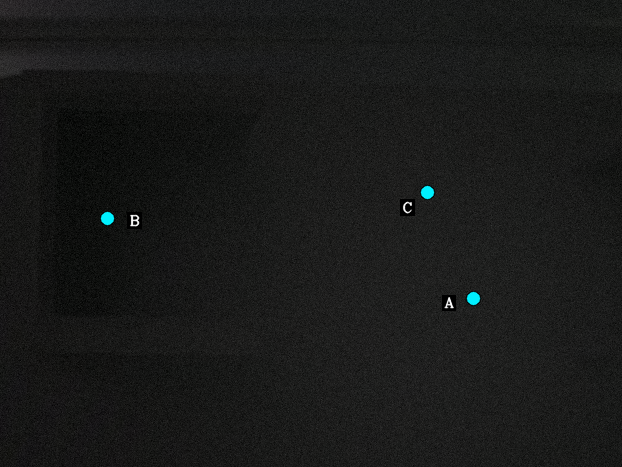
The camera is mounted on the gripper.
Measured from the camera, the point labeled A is 17.6 cm away.
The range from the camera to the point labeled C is 17.6 cm.
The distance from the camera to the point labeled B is 16.5 cm.
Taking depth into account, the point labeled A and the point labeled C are 2.0 cm apart.
